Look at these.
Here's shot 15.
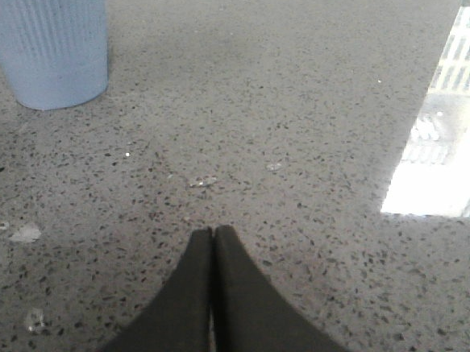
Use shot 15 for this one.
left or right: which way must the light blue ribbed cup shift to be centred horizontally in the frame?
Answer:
right
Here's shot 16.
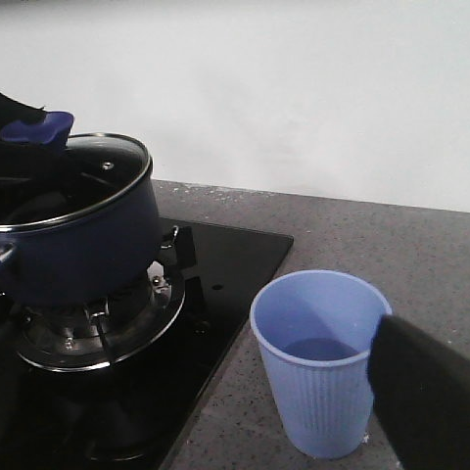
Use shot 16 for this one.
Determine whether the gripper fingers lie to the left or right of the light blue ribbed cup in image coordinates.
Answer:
left
